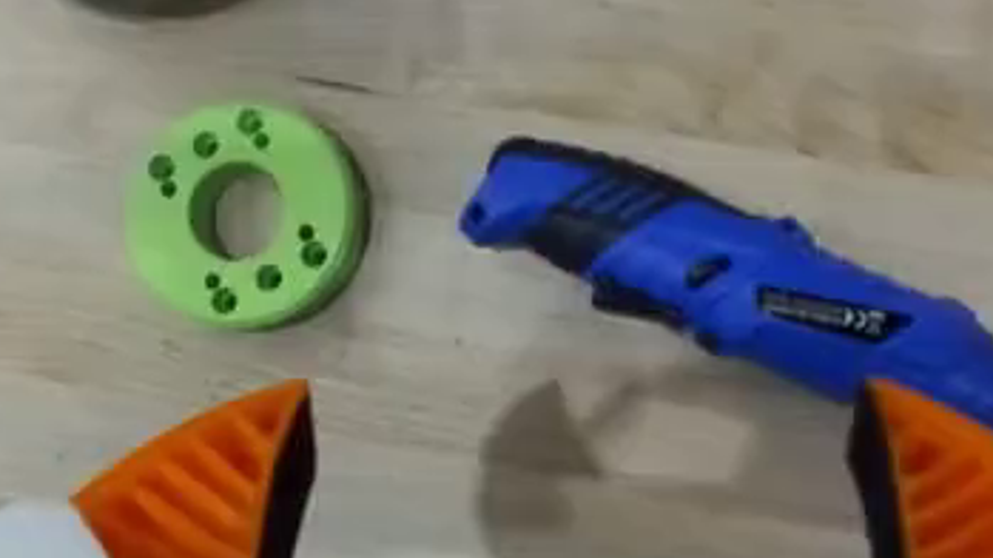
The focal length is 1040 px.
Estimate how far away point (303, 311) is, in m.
0.40
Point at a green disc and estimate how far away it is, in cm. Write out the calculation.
Position in the image: (257, 291)
Edges: (126, 216), (365, 216)
Size in pixels = 365 - 126 = 239 px
Real size ~ 9.1 cm
Distance = focal length * real size / size in pixels = 1040 * 9.1 / 239 = 39.6 cm
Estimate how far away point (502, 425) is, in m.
0.40
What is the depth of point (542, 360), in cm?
39.8
